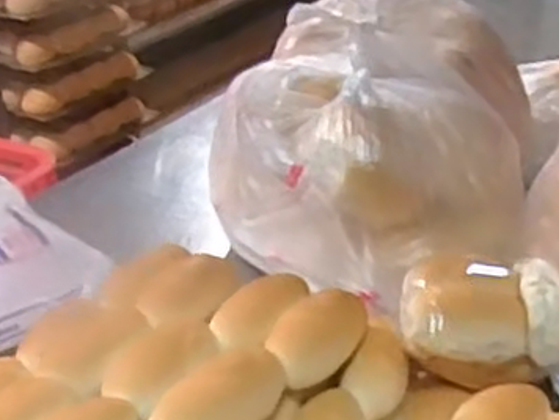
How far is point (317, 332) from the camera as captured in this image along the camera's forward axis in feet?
2.04

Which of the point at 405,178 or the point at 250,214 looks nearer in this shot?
the point at 405,178

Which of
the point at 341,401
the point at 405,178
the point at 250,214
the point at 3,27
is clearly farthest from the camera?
the point at 3,27

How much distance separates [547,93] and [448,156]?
14.53 inches

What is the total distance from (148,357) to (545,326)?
0.24 meters

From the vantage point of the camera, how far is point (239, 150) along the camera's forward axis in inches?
30.65

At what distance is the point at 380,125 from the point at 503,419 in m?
0.23

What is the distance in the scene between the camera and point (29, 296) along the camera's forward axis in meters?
0.81

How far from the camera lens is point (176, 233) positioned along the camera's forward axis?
99.2 cm

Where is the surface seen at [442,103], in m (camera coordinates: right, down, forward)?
(0.120, -0.079, 0.762)

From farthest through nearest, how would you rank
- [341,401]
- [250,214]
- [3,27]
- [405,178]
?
[3,27] → [250,214] → [405,178] → [341,401]

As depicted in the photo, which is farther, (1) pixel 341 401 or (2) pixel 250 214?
(2) pixel 250 214

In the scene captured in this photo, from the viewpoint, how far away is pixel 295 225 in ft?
2.52

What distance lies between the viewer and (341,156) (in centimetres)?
72.0

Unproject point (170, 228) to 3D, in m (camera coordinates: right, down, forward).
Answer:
(-0.108, 0.019, 0.999)

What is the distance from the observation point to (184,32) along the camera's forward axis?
2762 mm

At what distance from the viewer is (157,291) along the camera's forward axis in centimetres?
66.3

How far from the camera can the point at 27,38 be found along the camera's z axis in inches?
73.87

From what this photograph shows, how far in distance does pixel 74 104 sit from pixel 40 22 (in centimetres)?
16.8

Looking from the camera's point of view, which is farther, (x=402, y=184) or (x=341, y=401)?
(x=402, y=184)

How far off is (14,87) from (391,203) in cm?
132.2

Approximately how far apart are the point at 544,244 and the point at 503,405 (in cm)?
16.0

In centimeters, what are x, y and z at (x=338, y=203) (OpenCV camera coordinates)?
(4.2, -0.4, 72.5)
